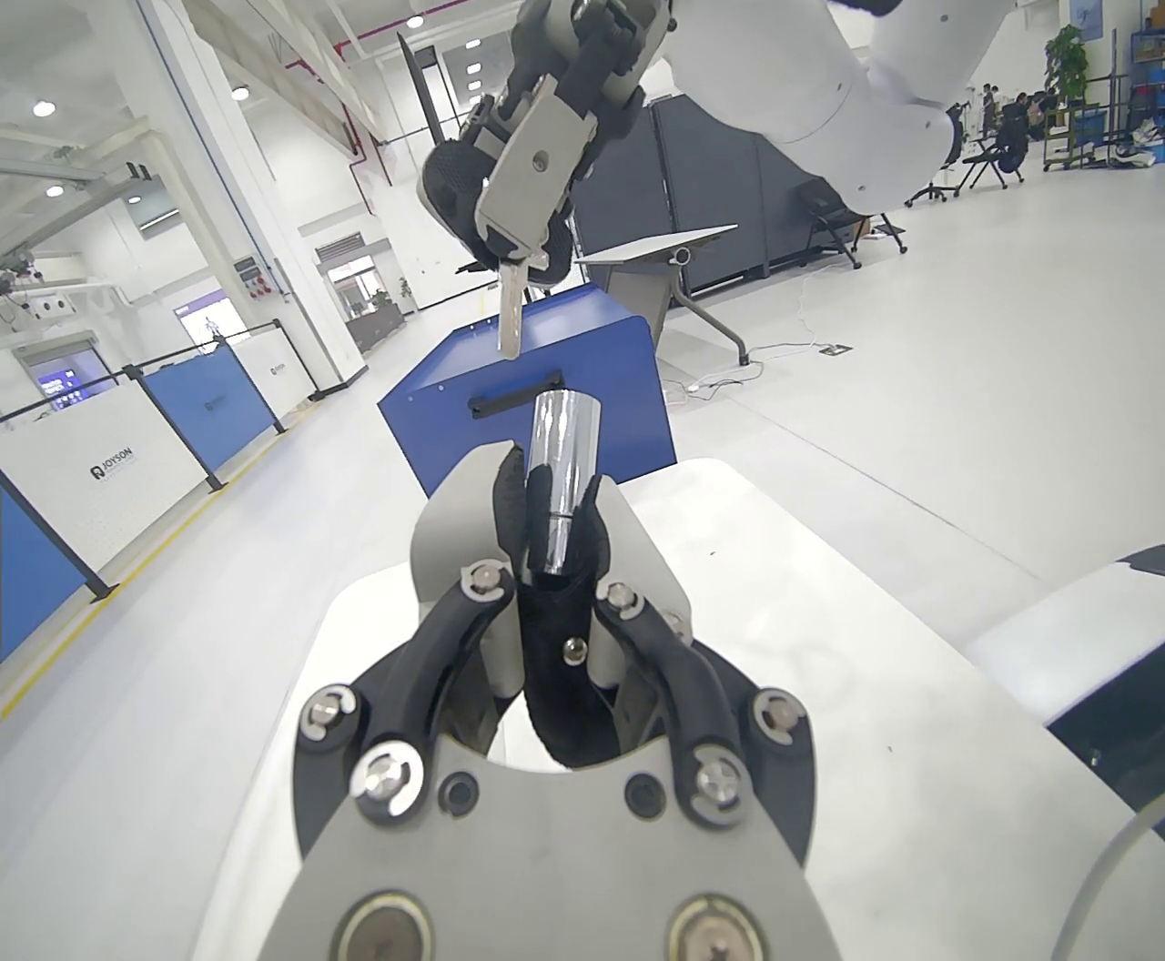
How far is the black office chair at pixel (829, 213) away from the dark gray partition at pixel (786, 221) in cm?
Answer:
approx. 33.9 cm
